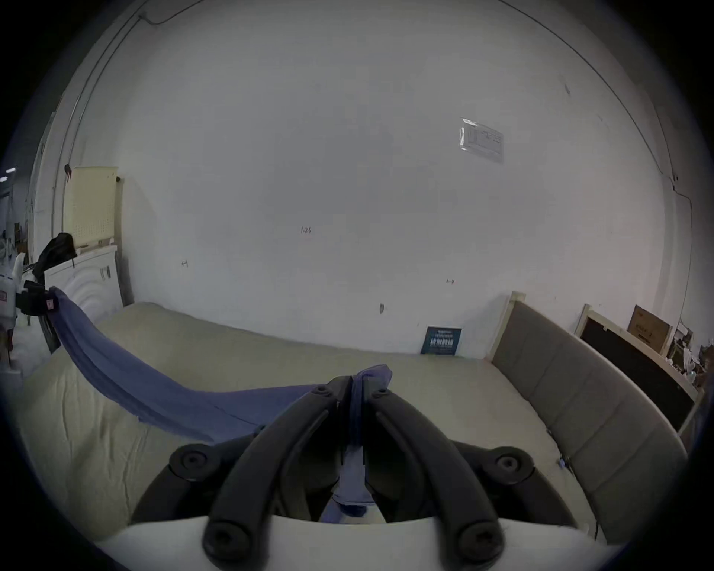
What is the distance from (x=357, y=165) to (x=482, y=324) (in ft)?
2.924

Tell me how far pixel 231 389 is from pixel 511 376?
101.9cm

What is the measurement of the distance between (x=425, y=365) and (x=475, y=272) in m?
0.446

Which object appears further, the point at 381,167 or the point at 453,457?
the point at 381,167

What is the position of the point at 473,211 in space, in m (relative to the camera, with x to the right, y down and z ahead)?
(0.478, -0.306, 0.747)

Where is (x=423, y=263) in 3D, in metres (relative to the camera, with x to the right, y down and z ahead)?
(0.264, -0.090, 0.813)

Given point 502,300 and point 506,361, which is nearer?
point 506,361

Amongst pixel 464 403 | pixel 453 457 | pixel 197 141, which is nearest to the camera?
pixel 453 457

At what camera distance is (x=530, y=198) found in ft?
2.337

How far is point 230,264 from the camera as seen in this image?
81.3 centimetres

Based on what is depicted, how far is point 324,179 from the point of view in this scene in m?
0.722

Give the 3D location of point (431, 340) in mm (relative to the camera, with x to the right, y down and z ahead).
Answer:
(339, 251, 910)

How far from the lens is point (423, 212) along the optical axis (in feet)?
2.483

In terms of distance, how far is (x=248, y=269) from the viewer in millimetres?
820

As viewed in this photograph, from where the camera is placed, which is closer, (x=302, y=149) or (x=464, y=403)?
(x=464, y=403)

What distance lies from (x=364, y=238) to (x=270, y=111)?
68.0 centimetres

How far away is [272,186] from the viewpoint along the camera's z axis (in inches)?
28.53

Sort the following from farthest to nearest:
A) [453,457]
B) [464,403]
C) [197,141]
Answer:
[197,141]
[464,403]
[453,457]

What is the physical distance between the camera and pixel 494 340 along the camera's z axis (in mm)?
879

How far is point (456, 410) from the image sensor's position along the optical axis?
0.544 m

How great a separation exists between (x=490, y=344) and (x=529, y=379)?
0.360 meters

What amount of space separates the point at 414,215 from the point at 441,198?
0.136 meters

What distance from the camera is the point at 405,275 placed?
828 mm
